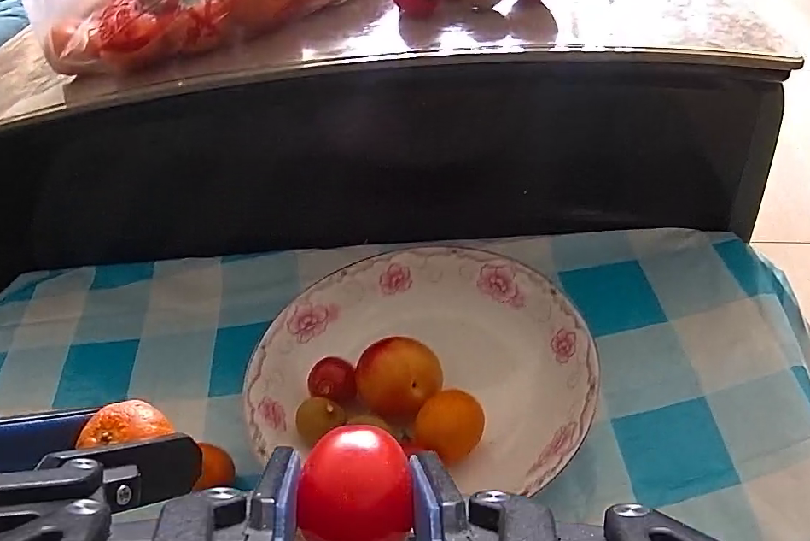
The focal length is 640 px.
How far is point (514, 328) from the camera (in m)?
0.349
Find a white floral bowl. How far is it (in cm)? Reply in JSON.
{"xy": [501, 326], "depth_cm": 35.4}
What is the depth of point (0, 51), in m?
0.520
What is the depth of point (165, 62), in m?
0.363
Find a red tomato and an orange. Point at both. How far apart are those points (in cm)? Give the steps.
Red tomato: at (353, 508), depth: about 12.7 cm
Orange: at (449, 423), depth: about 29.2 cm
Offset in the image plane: about 4.7 cm
Depth offset = 29.2 - 12.7 = 16.5 cm
Distance = sqrt(offset in the image plane^2 + depth offset^2) = sqrt(4.7^2 + 16.5^2) = 17.2 cm
